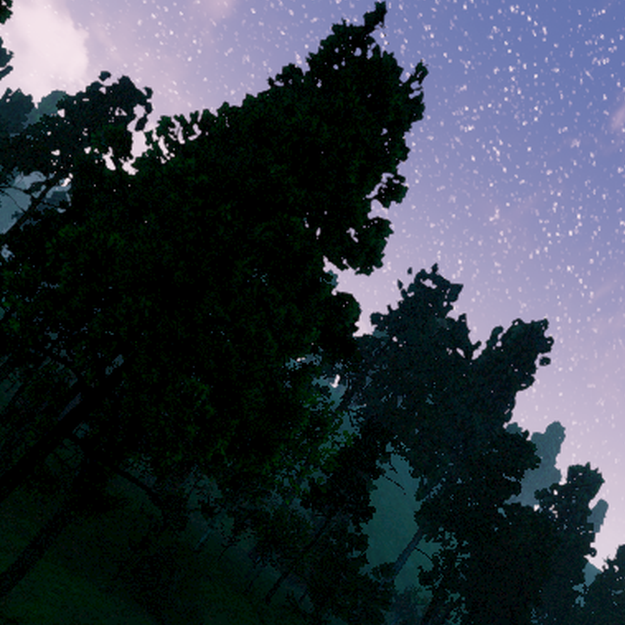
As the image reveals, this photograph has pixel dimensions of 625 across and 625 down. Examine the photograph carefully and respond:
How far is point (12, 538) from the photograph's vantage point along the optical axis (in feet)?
136

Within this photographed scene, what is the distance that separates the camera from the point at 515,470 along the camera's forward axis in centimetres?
6943

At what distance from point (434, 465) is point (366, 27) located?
232 feet

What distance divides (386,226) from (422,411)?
212ft

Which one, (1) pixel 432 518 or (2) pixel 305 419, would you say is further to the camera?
(1) pixel 432 518

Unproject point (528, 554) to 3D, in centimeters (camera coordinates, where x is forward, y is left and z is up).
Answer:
(7458, -3141, -3482)

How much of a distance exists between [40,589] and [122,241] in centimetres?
3477

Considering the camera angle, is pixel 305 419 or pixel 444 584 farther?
pixel 444 584

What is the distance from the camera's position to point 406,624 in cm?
7889

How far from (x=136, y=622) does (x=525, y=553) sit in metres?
57.0

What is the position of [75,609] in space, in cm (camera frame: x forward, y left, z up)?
(3690, 1610, -2025)

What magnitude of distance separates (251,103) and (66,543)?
4415 centimetres

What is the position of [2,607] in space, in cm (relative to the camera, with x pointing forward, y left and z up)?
(3204, 1817, -1737)

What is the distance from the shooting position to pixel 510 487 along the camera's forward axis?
70318mm

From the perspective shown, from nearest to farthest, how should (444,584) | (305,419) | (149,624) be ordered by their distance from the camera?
(305,419) < (149,624) < (444,584)

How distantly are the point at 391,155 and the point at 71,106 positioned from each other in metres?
68.7

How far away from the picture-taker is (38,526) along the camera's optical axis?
45693 millimetres

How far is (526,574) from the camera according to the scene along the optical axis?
2881 inches

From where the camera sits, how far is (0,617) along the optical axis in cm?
3080

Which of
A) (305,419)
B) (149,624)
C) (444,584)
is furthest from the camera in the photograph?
(444,584)

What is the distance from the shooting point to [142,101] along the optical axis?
257 ft

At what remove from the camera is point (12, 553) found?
39.6 meters
